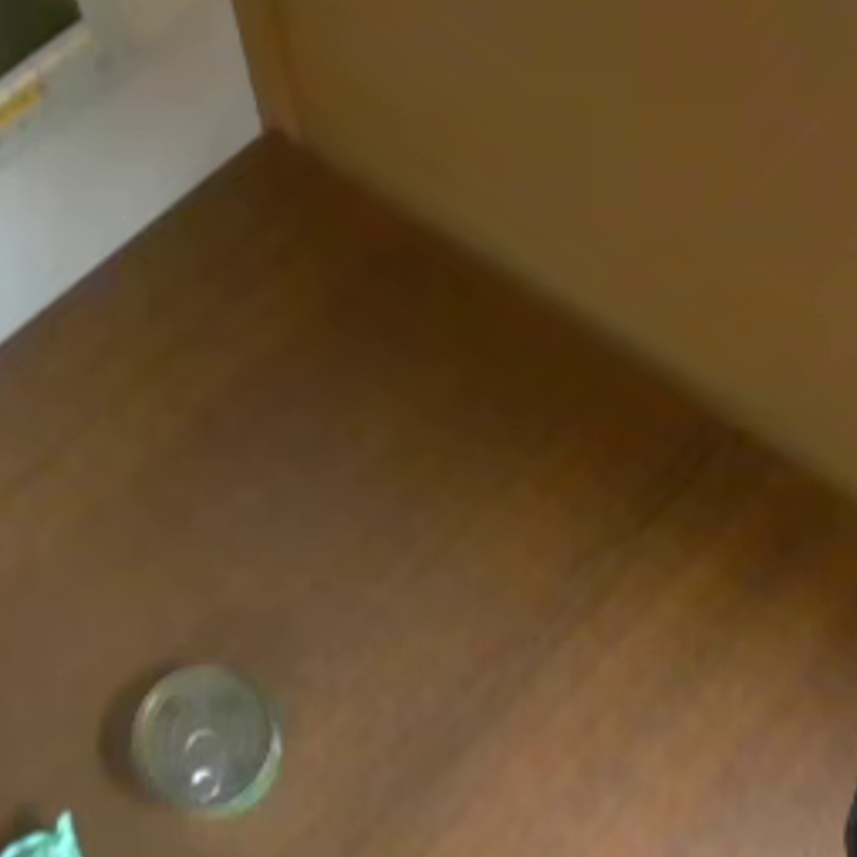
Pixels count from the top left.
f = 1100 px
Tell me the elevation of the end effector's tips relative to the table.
The tips are 0.504 meters up.

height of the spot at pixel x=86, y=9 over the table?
It's 0.200 meters up.

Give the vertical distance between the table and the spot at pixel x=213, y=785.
Its height is 0.031 meters.

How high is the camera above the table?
The camera is at 0.602 meters.

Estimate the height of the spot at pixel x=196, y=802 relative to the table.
Its height is 0.030 meters.

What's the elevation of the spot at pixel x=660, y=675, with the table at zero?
It's 0.000 meters up.

